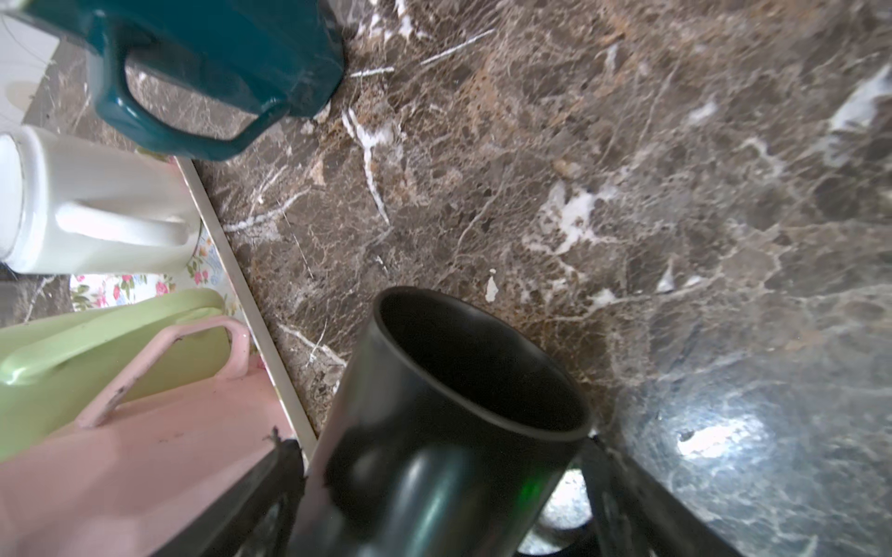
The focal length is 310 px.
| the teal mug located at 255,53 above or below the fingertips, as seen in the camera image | above |
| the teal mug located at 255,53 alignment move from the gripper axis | left by 8.5 cm, up by 10.9 cm |
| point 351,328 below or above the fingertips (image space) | above |
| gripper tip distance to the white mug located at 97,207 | 24.4 cm |
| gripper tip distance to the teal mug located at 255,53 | 17.1 cm |
